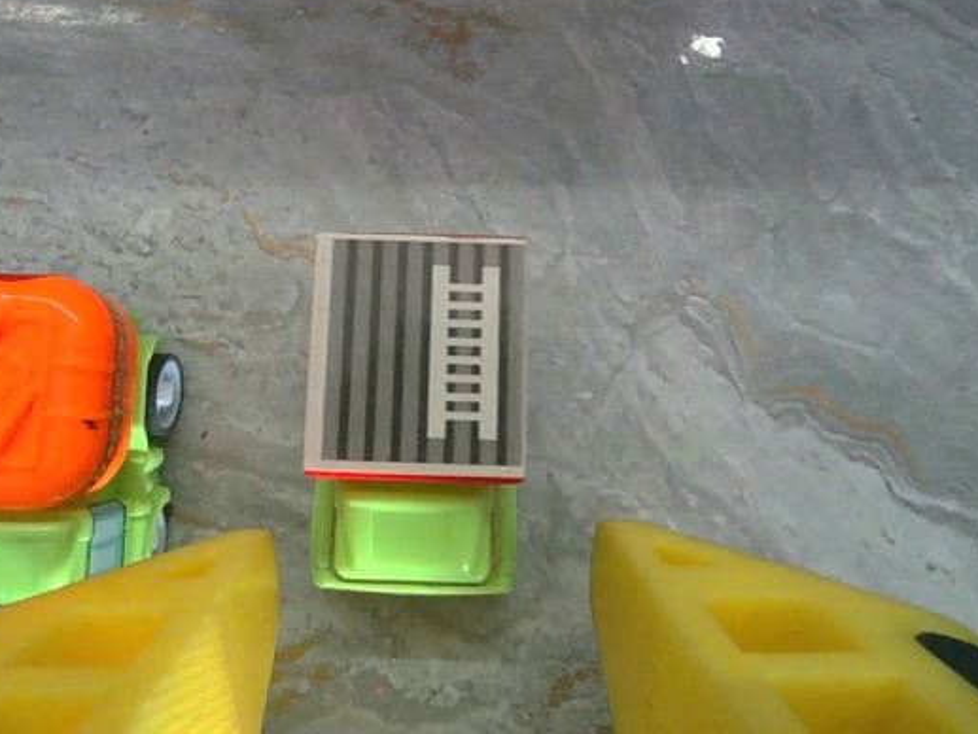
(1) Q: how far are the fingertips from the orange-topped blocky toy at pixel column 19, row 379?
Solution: I'd put it at 56 millimeters.
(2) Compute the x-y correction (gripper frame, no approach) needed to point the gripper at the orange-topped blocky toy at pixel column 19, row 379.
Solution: Move 50 millimeters left and 24 millimeters up.
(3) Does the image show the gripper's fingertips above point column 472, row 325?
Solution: No.
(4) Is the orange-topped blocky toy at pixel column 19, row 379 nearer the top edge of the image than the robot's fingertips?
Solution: Yes.
